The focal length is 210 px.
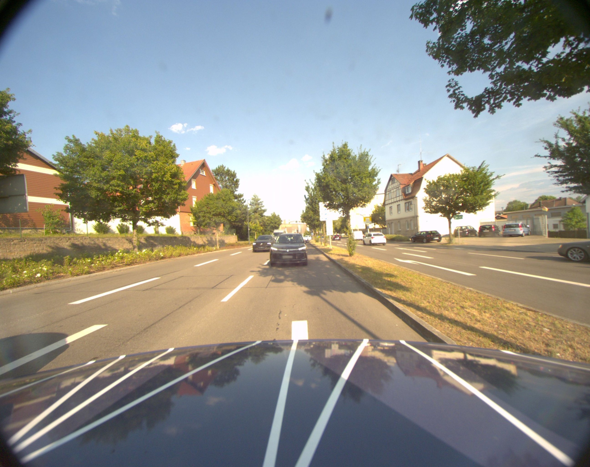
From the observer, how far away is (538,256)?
11.3 metres

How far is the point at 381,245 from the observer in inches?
988

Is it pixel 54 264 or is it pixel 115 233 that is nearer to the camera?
pixel 54 264

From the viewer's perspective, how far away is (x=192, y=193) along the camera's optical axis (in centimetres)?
3276

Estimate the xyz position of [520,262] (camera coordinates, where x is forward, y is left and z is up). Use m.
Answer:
(9.74, -10.52, -1.25)

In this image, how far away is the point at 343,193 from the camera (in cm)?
1003

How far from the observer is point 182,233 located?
30466 millimetres

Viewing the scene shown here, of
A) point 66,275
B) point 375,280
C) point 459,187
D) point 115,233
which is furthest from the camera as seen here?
point 115,233

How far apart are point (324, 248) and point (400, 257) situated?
8.24 meters

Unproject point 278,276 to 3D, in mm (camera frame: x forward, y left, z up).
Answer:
(8374, 692, -1651)

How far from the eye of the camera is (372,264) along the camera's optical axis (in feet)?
32.0

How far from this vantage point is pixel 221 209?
22.7 meters

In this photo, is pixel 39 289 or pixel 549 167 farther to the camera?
pixel 549 167

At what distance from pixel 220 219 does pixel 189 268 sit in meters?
12.3

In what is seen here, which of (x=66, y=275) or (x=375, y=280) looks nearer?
(x=375, y=280)

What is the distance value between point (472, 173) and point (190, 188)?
35.0 meters

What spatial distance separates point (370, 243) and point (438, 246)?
6.43m

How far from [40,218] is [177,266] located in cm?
1562

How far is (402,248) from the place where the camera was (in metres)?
19.5

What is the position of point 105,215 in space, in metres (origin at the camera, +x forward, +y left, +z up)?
(12.46, 11.46, 1.22)

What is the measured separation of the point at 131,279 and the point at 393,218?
3959 centimetres

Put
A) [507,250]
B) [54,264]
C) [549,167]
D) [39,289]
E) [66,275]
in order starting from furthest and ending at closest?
[507,250] > [549,167] > [54,264] > [66,275] > [39,289]

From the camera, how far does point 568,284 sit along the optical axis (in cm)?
592
